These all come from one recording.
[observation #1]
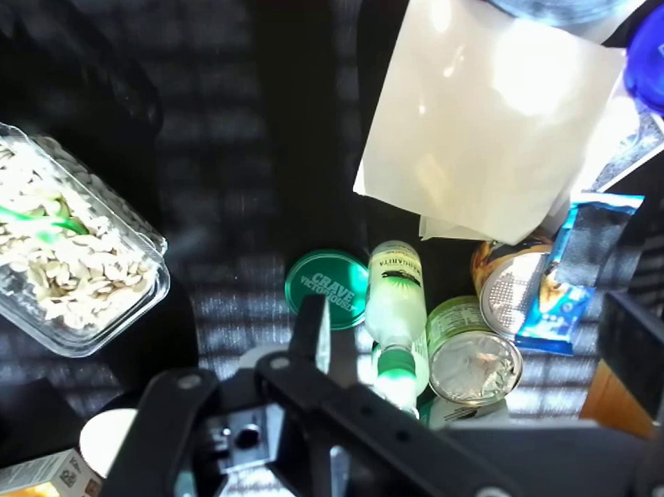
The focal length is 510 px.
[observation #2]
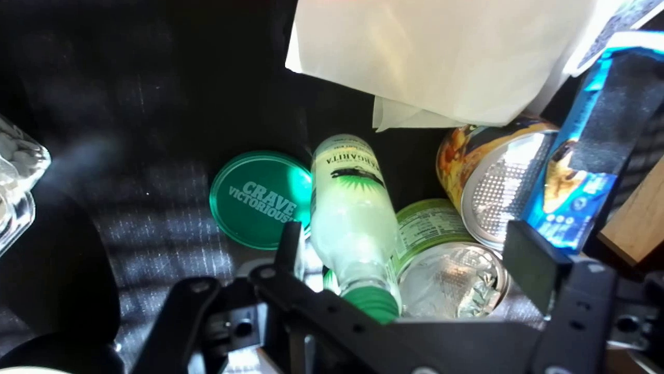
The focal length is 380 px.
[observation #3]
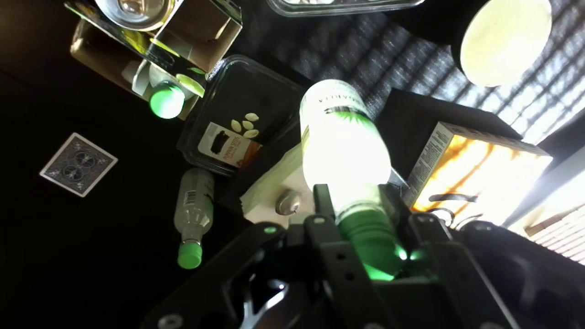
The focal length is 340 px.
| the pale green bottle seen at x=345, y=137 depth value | 6.8 in |
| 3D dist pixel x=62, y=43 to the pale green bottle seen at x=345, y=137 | 15.5 in |
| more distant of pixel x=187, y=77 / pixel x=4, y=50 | Pixel x=4, y=50 |
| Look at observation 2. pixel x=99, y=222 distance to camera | 12.2 in |
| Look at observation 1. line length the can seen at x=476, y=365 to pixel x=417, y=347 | 4.5 in |
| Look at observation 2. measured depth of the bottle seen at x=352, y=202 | 7.7 in |
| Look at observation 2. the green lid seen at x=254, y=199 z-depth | 11.7 in |
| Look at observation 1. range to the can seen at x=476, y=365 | 17.8 in |
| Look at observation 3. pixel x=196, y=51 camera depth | 14.0 in |
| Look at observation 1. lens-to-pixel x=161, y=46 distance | 16.5 in |
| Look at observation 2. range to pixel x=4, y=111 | 10.4 in |
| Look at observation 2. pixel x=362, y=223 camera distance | 7.4 in |
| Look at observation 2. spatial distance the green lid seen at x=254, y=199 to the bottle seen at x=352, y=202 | 4.9 in |
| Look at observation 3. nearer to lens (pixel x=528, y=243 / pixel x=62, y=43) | Pixel x=528, y=243 |
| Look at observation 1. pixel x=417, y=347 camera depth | 14.5 in |
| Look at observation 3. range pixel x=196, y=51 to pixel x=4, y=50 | 9.2 in |
